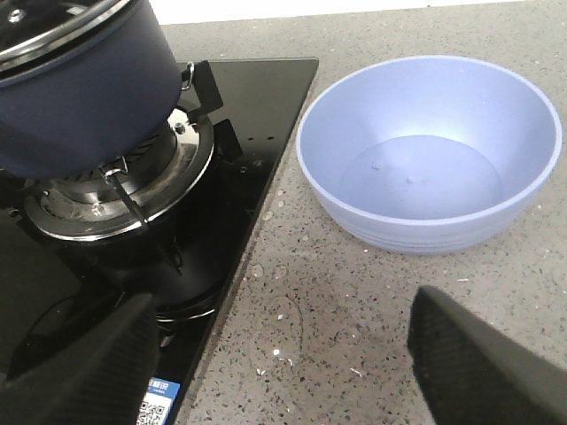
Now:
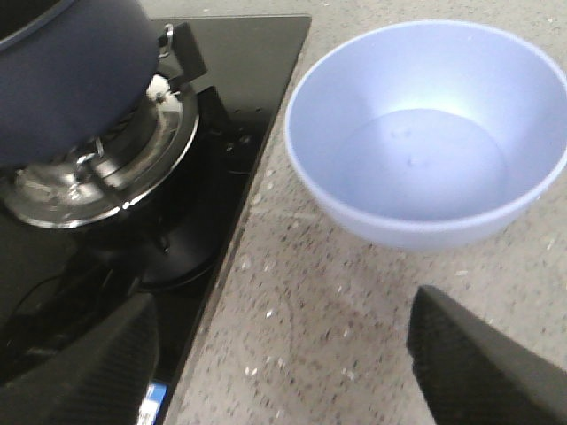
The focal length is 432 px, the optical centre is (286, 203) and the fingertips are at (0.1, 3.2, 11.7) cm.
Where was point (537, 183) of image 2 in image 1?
[530, 182]
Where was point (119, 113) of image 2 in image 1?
[144, 134]
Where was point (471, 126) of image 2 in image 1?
[467, 149]
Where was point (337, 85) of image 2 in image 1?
[344, 111]
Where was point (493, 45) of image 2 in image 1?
[484, 76]
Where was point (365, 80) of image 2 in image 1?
[368, 107]
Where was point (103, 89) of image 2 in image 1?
[132, 111]
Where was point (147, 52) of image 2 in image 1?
[172, 82]
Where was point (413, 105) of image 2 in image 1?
[413, 132]
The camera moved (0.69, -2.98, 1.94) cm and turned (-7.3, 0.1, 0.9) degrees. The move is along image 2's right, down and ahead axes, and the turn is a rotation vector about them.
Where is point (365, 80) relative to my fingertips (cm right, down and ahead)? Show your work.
Match in image 1: (368, 107)
Lens distortion: small
With the camera's turn undone = (368, 107) rotated by (7.3, -0.1, -0.9) degrees = (368, 46)
Shift in y = 46 − 80 = -34 px
Pixels from centre = 46 − 203 = -157 px
Depth = (focal length × move down − pixels from centre × move ahead) / shift = (432 × (-2.98) − (-157) × 1.94) / (-34) = (-1287.36 − (-304.58)) / (-34) = -982.78 / (-34) = 28.9 cm
Right of the camera = (x − centre x) × depth / focal length = (365 − 286) × 28.9 / 432 = 5.3 cm
Down from the camera = (y − centre y) × depth / focal length = (80 − 203) × 28.9 / 432 = -8.2 cm
From the fingertips = (right, down, depth) − fingertips = (5.3, -8.2, 28.9) − (0.1, 3.2, 11.7) = (5.2, -11.4, 17.2) cm
Would closing now pinch that exact spot? no
